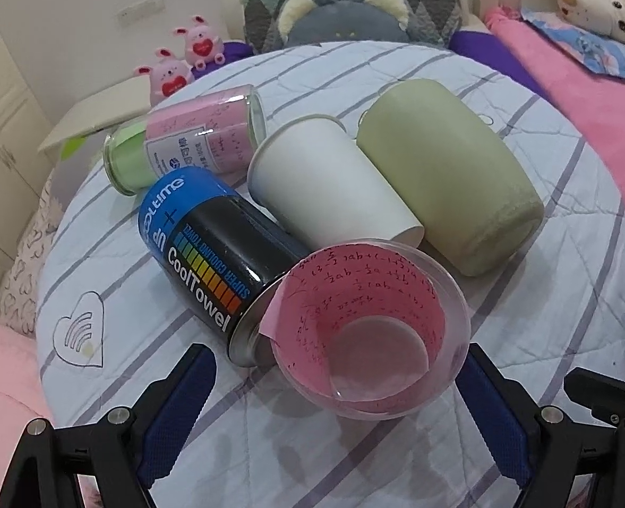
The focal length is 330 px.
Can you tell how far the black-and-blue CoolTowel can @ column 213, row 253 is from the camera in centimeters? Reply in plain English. The range from the camera to the black-and-blue CoolTowel can @ column 213, row 253 is 14.0 cm.
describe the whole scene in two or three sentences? Several cups and cylindrical containers lie close together on a round, quilted white surface with grey stripes, with two black gripper fingers reaching in from the bottom. The nearest container is clear with pink paper covered in handwriting inside it. Behind are pink bunny figures, plush toys and pink bedding in what looks like a bedroom.
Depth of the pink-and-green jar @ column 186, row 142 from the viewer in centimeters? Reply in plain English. In this image, the depth of the pink-and-green jar @ column 186, row 142 is roughly 21.7 cm.
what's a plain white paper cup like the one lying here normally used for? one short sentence It's normally used for holding drinks.
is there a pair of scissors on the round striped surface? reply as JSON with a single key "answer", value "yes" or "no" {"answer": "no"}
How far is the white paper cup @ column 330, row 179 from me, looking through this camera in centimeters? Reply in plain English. Measured from the camera, the white paper cup @ column 330, row 179 is 15.7 cm away.
